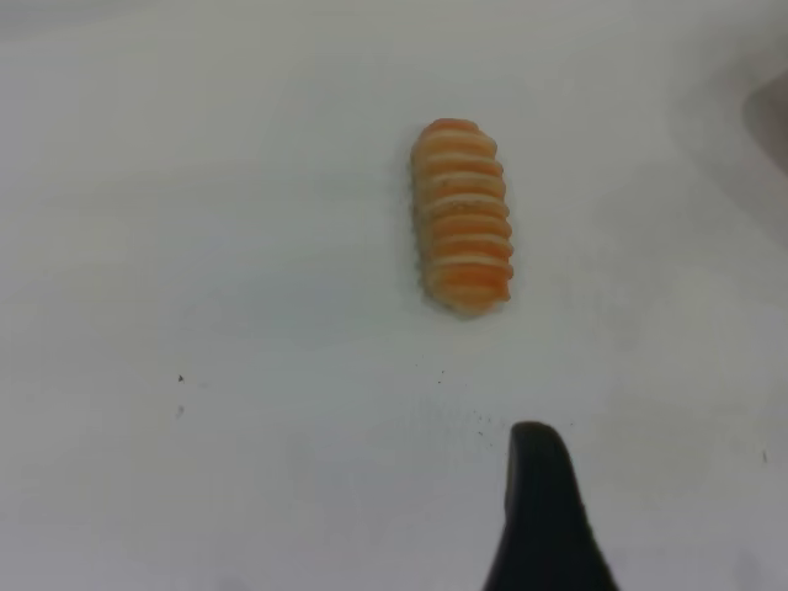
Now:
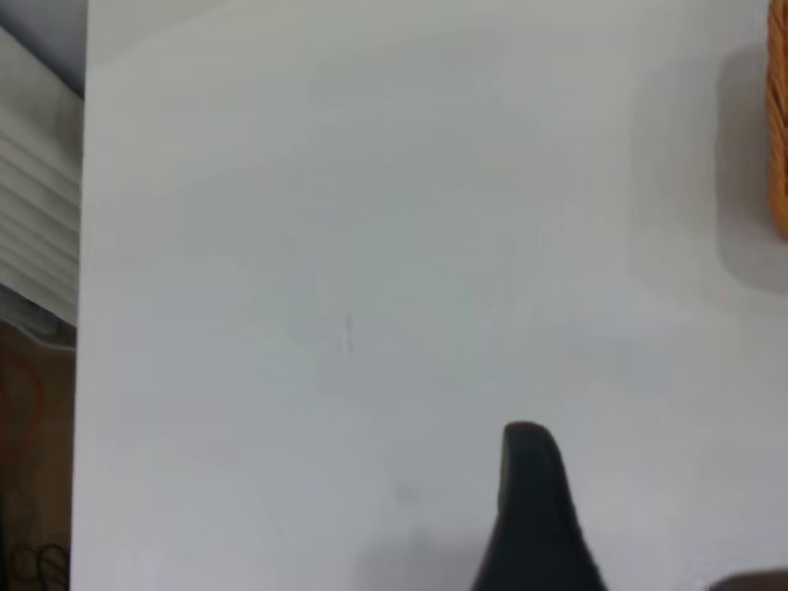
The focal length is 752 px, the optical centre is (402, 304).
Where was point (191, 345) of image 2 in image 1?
out of view
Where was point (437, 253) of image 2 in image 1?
[288, 294]
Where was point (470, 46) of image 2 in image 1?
[342, 86]
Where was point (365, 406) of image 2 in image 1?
[184, 465]
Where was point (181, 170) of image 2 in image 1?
out of view
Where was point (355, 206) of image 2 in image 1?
[198, 235]
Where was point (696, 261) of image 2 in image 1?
[560, 325]
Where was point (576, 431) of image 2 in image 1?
[429, 503]
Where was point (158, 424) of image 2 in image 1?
out of view
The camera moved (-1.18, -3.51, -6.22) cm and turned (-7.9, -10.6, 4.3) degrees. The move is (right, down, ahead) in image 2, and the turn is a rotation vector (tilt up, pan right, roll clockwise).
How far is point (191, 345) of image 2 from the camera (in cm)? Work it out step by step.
Same point in image 1: out of view, so can't triangulate
Depth ≈ 57.3 cm
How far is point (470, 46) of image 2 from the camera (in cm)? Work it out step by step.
Same point in image 1: (342, 86)
Lens distortion: small
Corrected for the turn = (342, 86) rotated by (7.9, 10.6, -4.3) degrees = (461, -32)
Disparity in y = -32 − 46 = -78 px
Pixels from centre = -32 − 304 = -336 px
Depth = (focal length × move down − pixels from centre × move ahead) ÷ disparity = (752 × (-3.51) − (-336) × (-6.22)) ÷ (-78) = (-2639.52 − 2089.92) ÷ (-78) = -4729.44 ÷ (-78) = 60.6 cm
